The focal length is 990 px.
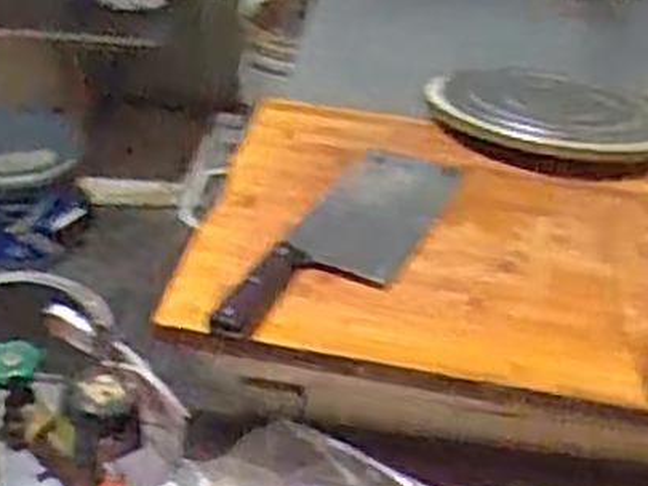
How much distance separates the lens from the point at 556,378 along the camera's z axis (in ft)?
2.360

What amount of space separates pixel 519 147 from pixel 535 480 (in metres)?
0.315

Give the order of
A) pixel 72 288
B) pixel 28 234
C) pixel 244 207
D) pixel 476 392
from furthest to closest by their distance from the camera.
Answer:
pixel 28 234 > pixel 72 288 > pixel 244 207 > pixel 476 392

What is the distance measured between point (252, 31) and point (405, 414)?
1563mm

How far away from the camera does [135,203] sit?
6.946ft

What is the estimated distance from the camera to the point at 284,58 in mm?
2154

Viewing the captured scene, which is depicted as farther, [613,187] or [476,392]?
[613,187]

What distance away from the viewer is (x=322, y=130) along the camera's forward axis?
960 millimetres

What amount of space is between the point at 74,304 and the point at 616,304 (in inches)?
20.16

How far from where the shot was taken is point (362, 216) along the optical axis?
34.10 inches

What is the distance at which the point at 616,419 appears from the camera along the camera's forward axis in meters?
0.716

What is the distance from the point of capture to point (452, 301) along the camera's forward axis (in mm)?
768

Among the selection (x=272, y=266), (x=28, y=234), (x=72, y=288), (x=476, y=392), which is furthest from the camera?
(x=28, y=234)

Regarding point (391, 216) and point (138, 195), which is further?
point (138, 195)

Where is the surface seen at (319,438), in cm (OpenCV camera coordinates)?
(-0.4, 15.2, 76.5)

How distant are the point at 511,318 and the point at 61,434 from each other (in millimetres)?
414

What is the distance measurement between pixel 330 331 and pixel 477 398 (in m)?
0.118

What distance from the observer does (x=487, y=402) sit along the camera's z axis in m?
0.729

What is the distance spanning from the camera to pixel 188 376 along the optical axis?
0.999 m

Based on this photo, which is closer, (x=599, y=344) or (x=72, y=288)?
(x=599, y=344)

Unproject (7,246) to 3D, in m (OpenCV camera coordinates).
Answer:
(-0.629, 0.008, 1.955)

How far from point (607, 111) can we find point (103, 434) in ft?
1.923

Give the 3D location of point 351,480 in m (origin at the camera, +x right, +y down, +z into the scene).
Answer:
(0.021, 0.186, 0.770)
